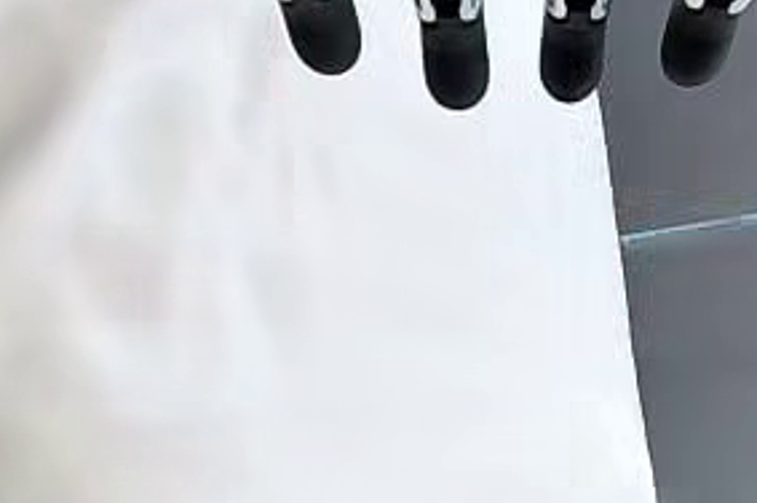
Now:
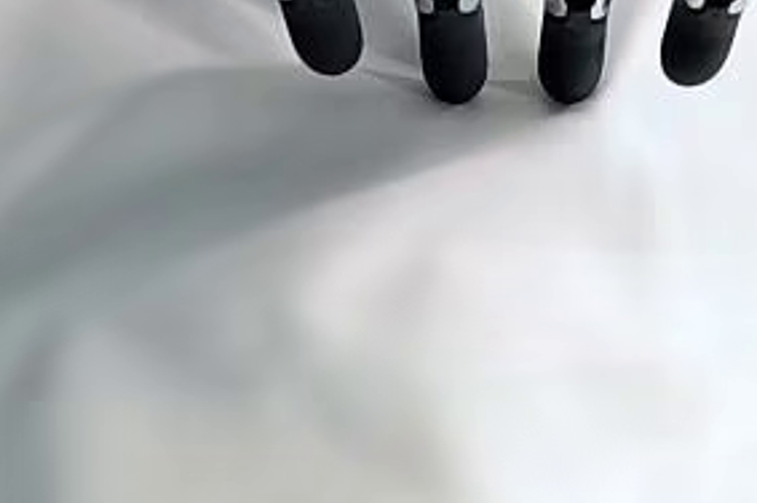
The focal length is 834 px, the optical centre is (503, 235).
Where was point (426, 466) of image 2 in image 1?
out of view
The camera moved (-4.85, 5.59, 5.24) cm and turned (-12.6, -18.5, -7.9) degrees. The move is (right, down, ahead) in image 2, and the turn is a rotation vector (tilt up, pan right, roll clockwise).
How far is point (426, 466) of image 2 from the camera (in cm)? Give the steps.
Match in image 1: out of view, so can't triangulate
Depth ≈ 15.2 cm
